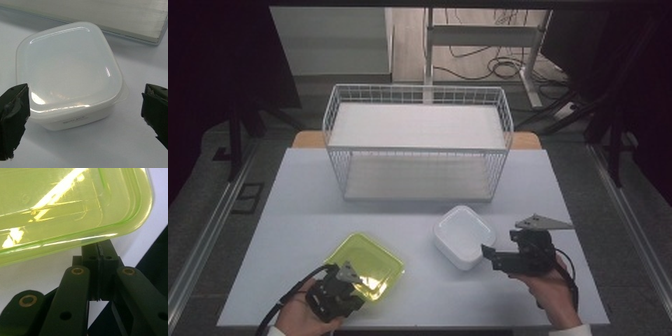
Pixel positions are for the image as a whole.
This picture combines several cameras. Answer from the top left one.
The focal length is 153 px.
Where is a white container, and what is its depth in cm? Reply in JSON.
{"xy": [68, 66], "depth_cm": 17.1}
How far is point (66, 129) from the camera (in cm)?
20.2
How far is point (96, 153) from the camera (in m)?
0.182
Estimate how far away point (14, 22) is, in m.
0.337
